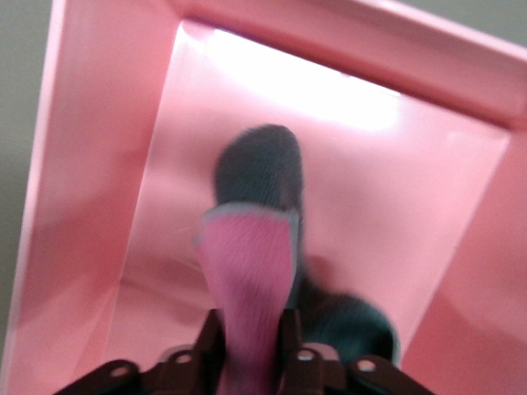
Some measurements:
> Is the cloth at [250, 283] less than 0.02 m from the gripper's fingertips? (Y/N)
N
